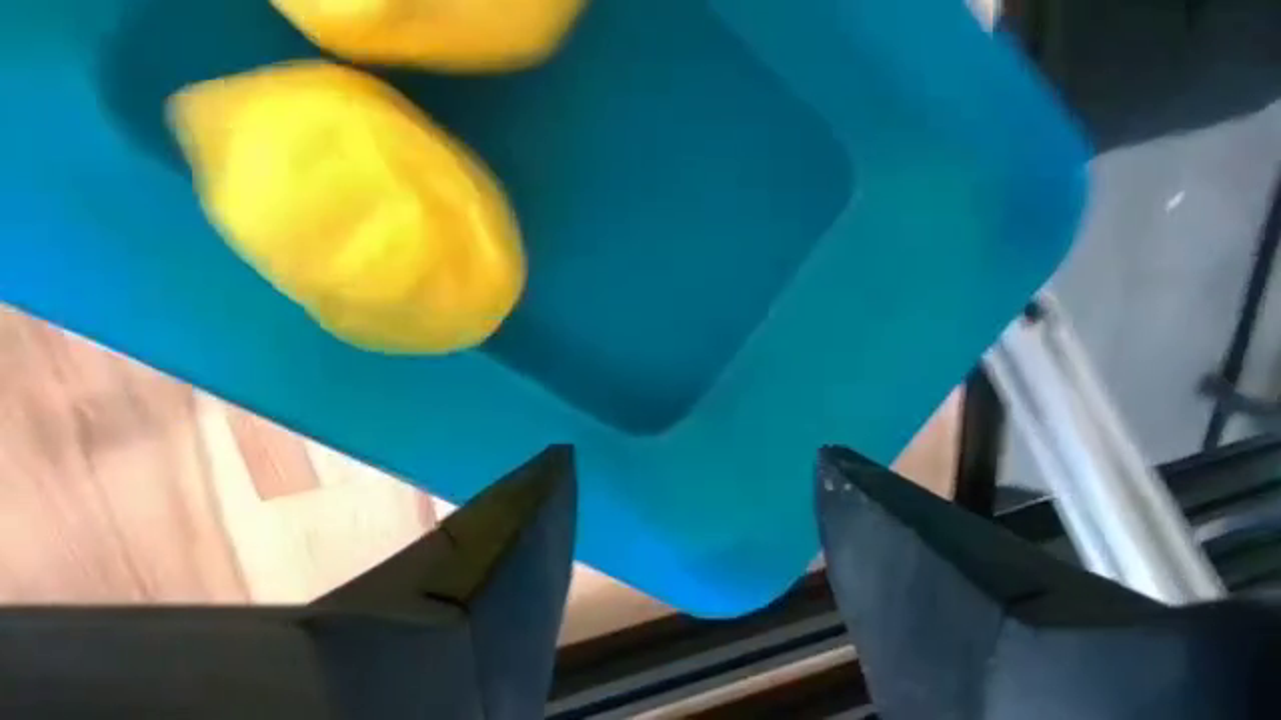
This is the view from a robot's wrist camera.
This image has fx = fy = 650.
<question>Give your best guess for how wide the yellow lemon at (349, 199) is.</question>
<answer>About 4.1 cm</answer>
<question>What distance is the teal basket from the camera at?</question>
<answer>About 18.5 cm</answer>
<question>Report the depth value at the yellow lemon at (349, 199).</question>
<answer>About 11.4 cm</answer>
